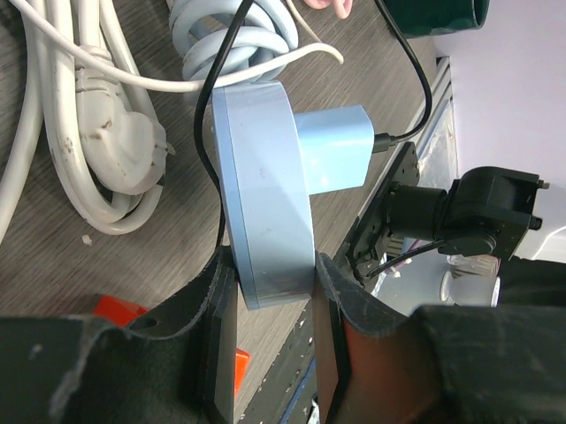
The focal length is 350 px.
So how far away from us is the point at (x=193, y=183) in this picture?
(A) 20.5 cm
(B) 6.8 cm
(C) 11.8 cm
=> A
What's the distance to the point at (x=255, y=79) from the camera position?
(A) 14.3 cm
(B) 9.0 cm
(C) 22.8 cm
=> A
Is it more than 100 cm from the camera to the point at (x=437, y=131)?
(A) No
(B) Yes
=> A
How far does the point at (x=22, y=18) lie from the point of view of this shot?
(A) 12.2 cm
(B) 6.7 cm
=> A
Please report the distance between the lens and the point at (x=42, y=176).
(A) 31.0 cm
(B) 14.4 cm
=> B
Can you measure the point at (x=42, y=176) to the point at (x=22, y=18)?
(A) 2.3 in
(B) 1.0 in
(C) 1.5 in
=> A
